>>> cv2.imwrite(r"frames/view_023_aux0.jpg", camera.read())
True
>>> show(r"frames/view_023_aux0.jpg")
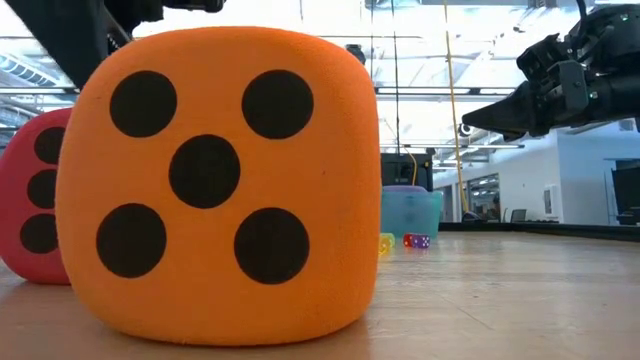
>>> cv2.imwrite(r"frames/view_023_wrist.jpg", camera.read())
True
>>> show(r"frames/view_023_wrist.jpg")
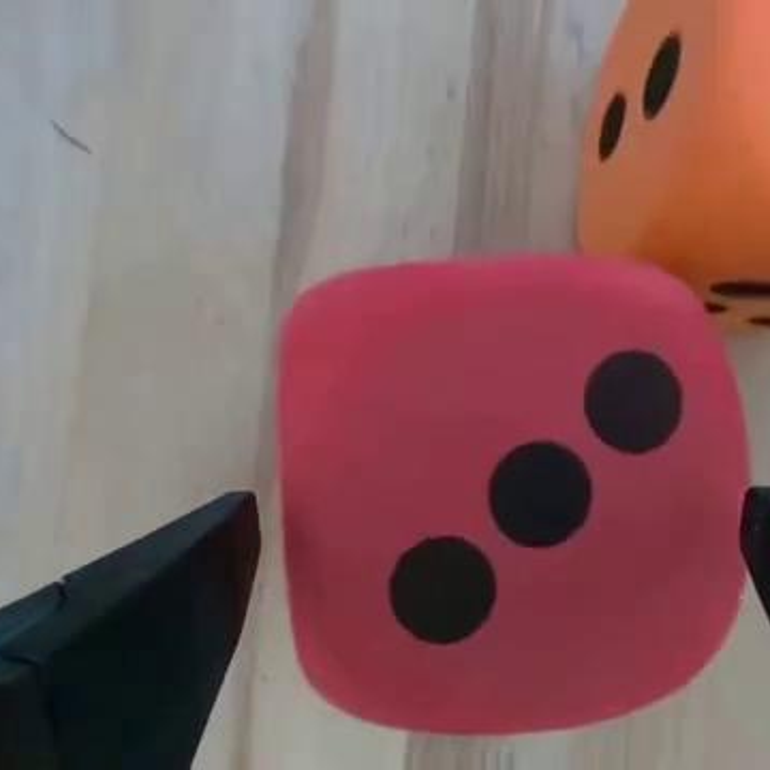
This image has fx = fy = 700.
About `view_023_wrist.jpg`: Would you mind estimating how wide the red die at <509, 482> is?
3 in

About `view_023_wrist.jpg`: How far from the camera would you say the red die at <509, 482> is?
4 in

